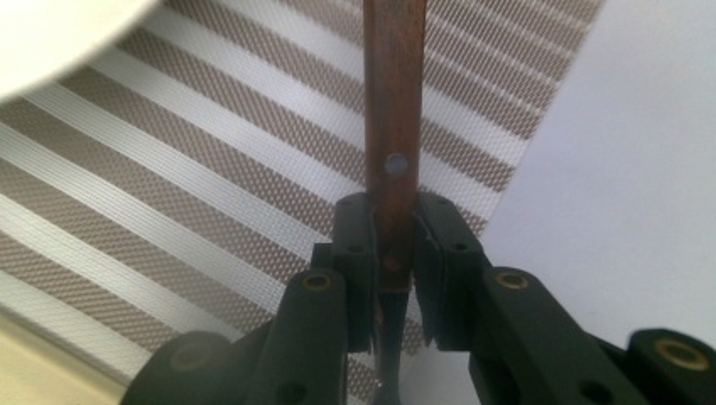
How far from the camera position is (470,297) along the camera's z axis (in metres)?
0.072

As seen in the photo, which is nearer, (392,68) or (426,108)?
(392,68)

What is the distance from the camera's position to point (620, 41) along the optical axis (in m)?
0.140

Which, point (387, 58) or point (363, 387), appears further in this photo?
point (363, 387)

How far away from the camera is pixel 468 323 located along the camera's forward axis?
7.3 centimetres

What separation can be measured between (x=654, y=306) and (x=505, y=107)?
0.092 m

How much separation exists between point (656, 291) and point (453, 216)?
107 mm

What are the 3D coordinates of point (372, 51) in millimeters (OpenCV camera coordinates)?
(3, -31, 75)

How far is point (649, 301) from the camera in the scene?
13.5cm

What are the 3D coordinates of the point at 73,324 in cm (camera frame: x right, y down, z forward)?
(-10.1, 4.4, 13.0)

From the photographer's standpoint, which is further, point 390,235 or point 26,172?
point 26,172

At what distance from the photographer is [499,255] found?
5.29 inches

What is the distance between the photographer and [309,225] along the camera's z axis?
0.133 m

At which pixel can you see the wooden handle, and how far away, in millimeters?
(392, 127), 79 millimeters

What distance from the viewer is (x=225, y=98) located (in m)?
0.135

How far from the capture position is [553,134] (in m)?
0.137

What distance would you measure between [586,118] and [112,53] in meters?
0.179

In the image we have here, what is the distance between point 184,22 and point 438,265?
130 mm
